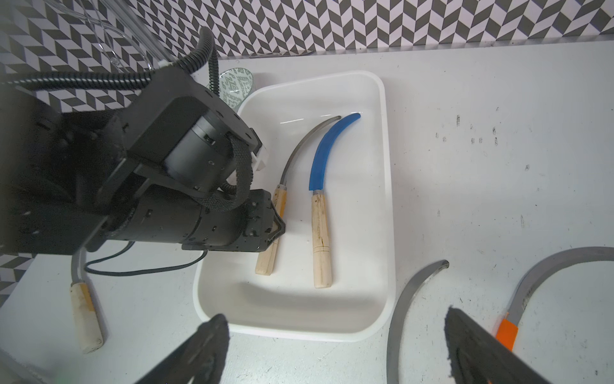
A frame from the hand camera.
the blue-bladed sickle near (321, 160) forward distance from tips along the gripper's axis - 0.29 m
